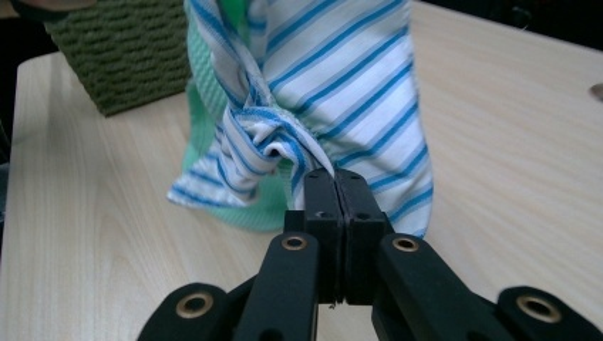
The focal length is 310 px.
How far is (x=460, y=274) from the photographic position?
7.16 inches

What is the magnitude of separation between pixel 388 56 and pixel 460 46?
347 millimetres

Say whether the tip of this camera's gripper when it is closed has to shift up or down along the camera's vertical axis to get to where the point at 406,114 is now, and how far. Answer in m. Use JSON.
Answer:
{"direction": "up", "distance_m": 0.028}

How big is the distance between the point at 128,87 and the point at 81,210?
0.476 feet

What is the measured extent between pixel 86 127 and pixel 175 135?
0.108 meters

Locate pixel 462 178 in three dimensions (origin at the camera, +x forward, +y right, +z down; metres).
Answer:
(0.234, 0.123, 0.006)

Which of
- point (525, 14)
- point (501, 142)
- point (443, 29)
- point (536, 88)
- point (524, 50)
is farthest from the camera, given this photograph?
point (525, 14)

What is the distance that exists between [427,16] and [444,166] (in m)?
0.338

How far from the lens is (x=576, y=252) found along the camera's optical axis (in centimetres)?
18.6

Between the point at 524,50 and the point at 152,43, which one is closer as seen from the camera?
the point at 152,43

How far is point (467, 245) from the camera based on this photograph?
0.640 ft

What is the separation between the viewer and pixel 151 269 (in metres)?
0.199

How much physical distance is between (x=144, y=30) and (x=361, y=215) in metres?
0.317

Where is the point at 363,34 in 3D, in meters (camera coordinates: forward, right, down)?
(0.112, 0.023, -0.049)

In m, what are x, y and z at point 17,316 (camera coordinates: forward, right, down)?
(0.183, -0.168, 0.087)

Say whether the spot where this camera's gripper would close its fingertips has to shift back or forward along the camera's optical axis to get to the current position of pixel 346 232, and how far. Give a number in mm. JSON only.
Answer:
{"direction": "back", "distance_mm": 34}

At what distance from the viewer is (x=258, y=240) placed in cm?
20.8

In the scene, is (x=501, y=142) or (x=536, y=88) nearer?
(x=501, y=142)

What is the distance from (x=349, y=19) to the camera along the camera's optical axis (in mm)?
109

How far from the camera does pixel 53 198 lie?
25.1cm

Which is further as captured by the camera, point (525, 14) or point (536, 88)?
point (525, 14)

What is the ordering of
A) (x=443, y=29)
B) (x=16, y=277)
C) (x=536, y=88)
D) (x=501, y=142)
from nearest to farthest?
(x=16, y=277) → (x=501, y=142) → (x=536, y=88) → (x=443, y=29)

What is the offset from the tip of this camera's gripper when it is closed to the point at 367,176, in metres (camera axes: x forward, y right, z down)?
(0.017, 0.019, -0.004)

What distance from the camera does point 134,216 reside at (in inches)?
9.09

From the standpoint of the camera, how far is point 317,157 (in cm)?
11.3

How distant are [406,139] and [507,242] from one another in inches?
5.18

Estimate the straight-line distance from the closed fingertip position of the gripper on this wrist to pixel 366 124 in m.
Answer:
0.030
